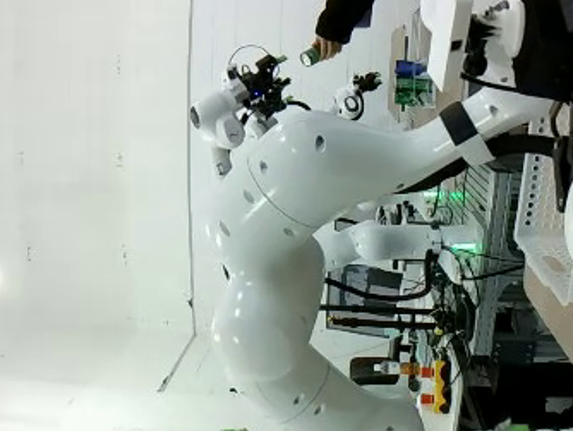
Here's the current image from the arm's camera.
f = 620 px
The distance between the lens and the spot at pixel (489, 340) is 1.89m.
The range from the camera to the spot at pixel (84, 110) is 4.32m.
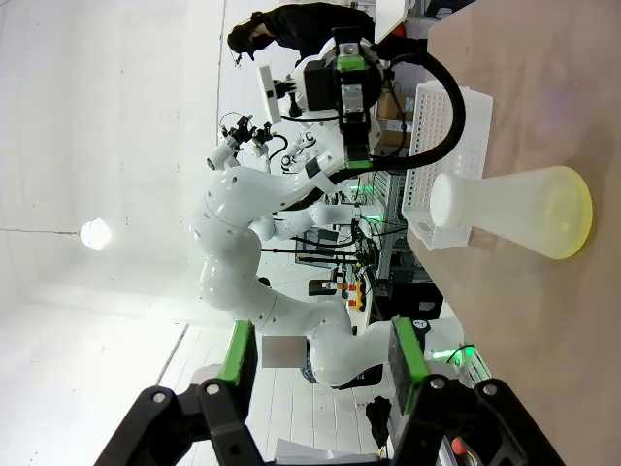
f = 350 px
The distance between the lens and the spot at pixel (80, 115) is 3.65m.
The range from the camera to the spot at pixel (30, 284) is 3.59m.
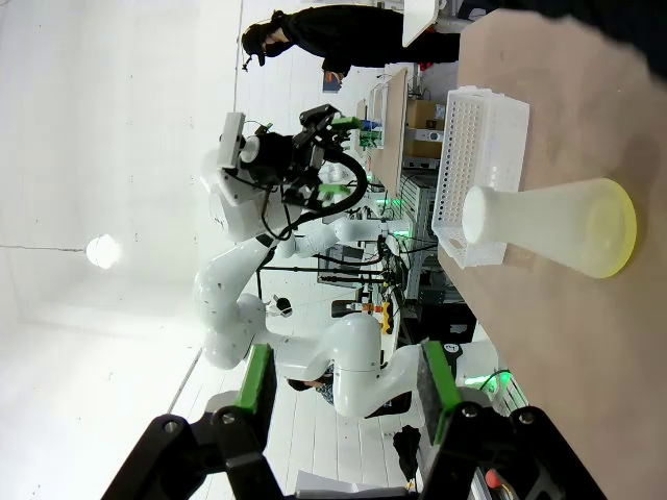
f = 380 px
The distance between the lens and the spot at pixel (549, 93) is 0.43m.
The range from the camera to the spot at pixel (137, 408) is 2.79m.
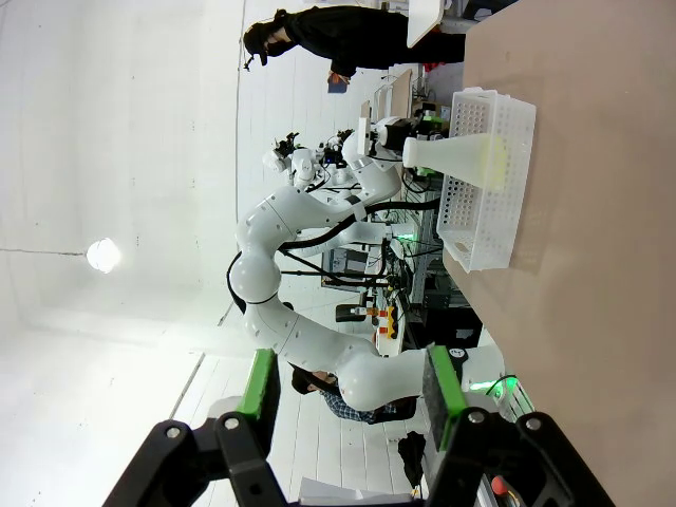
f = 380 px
The distance between the lens and the spot at pixel (59, 276) is 3.95m.
The range from the camera to the spot at pixel (503, 395) is 0.79m.
